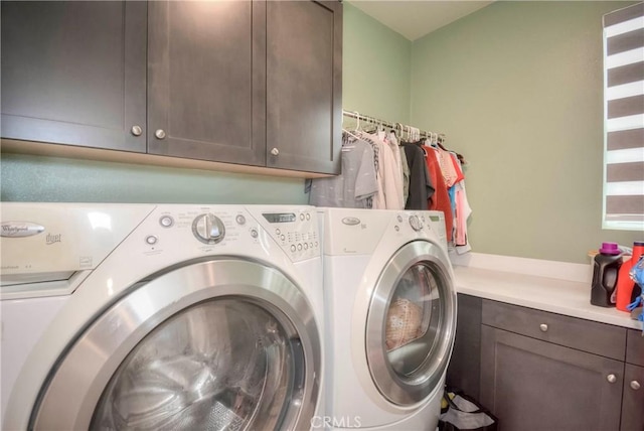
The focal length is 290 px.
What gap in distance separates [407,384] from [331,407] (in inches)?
12.5

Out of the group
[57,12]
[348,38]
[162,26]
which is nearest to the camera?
[57,12]

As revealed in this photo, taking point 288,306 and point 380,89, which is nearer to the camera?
point 288,306

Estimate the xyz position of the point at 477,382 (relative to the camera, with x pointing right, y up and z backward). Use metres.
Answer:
(0.75, -0.80, -1.38)

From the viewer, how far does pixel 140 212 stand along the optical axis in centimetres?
58

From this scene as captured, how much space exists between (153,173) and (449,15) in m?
2.22

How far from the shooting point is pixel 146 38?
912 mm

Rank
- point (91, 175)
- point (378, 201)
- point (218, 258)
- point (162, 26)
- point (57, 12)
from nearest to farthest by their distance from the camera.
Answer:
point (218, 258), point (57, 12), point (162, 26), point (91, 175), point (378, 201)

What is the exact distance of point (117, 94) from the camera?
878 mm

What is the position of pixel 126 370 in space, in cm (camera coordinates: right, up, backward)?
(-41, -33, -61)

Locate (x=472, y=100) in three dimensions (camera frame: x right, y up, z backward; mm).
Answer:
(1061, 813, -2025)

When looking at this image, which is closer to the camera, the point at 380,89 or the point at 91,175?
the point at 91,175

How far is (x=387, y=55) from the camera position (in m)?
2.19

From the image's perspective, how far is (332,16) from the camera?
4.72ft

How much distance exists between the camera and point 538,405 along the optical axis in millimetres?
1227

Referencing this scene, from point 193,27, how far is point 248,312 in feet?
3.20

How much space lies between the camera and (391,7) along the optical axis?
197cm

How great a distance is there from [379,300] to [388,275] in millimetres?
92

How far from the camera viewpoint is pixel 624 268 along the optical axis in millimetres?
1144

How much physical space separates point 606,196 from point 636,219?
0.52 feet

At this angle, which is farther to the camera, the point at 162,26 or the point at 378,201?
the point at 378,201

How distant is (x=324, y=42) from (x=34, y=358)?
1.50 meters

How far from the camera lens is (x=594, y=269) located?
4.00 feet
